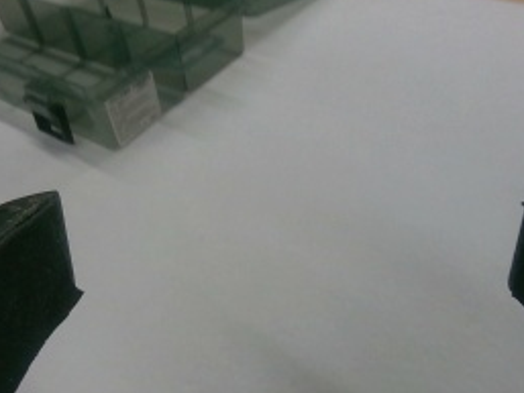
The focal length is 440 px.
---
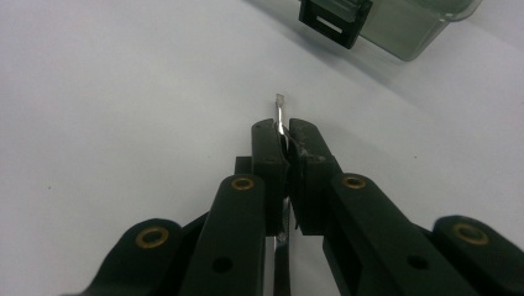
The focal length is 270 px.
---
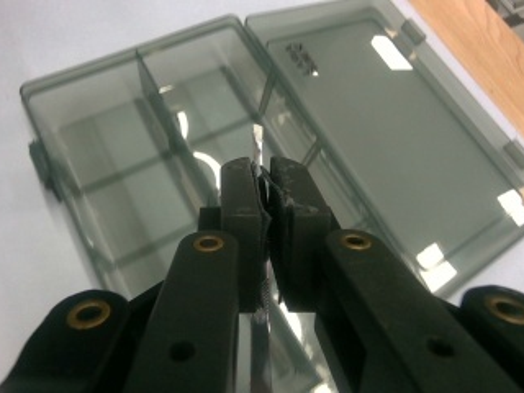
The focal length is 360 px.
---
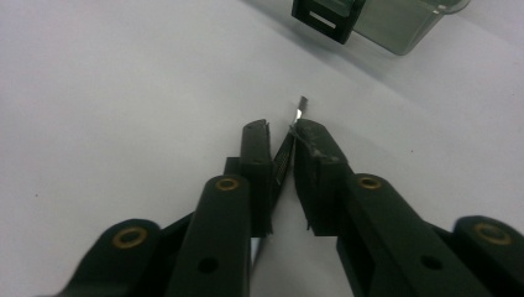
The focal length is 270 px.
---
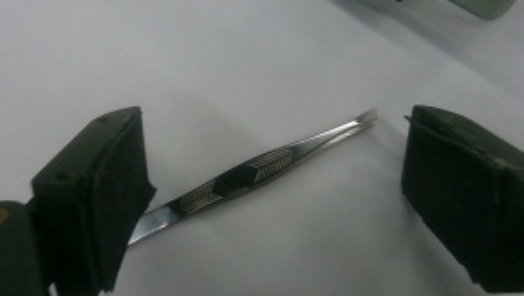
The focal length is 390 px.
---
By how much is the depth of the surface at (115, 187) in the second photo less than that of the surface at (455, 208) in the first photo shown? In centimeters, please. 8.3
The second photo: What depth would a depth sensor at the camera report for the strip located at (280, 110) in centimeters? 11.4
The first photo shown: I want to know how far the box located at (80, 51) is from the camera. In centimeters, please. 31.7
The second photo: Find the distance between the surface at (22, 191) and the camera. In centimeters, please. 12.1
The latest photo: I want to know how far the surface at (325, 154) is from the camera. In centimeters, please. 10.9
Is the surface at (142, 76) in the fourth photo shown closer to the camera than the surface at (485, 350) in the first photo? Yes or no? Yes
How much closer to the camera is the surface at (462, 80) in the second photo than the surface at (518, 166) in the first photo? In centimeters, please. 10.3
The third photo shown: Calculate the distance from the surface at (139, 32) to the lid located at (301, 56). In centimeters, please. 11.9
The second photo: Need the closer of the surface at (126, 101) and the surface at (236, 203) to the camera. surface at (236, 203)
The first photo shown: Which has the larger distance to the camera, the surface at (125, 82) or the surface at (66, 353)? surface at (125, 82)
